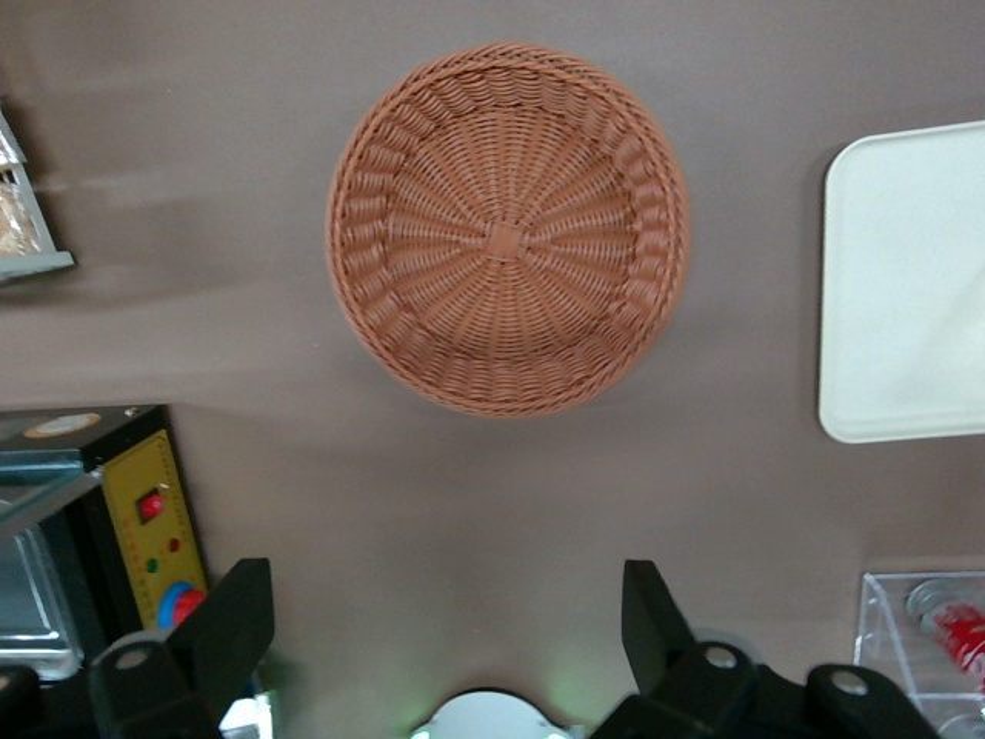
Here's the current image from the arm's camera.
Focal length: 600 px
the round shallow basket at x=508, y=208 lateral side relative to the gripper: right
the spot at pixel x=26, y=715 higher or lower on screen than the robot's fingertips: lower
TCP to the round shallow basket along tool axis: 0.376 m
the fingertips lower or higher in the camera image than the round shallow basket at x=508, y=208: lower
